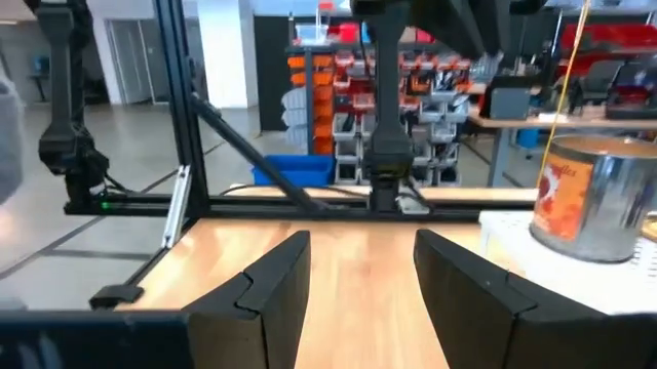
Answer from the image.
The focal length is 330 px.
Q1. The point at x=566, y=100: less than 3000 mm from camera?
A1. Yes.

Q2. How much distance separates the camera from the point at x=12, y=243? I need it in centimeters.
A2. Close to 205 cm.

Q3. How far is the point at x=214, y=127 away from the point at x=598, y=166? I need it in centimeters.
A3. My estimate is 53 cm.

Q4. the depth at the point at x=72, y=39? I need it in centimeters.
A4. Roughly 59 cm.

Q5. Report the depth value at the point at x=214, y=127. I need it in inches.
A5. I'd say 23 in.

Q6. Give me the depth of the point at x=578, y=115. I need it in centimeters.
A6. It's roughly 213 cm from the lens.

